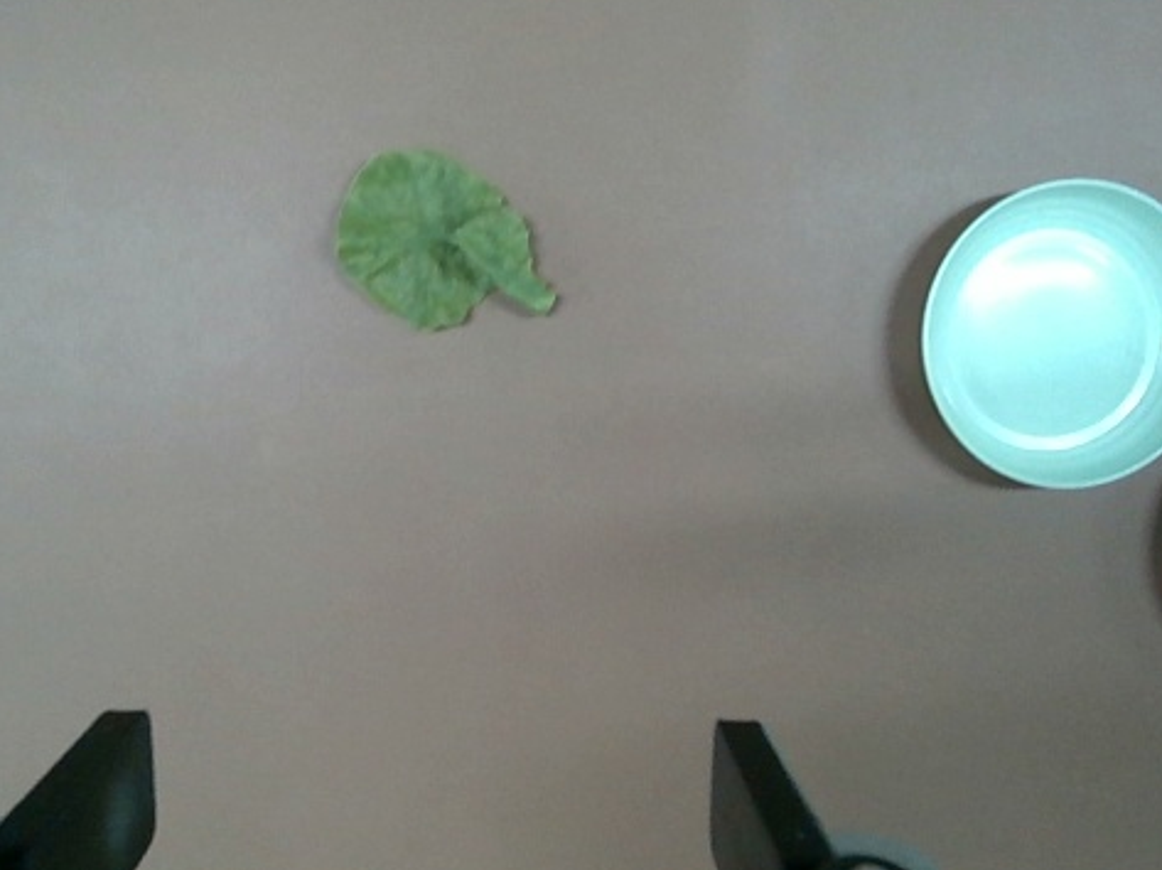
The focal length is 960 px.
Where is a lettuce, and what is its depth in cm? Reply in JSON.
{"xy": [433, 244], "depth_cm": 61.2}
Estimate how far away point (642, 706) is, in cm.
64.2
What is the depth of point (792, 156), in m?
0.62
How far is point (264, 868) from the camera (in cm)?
64.1
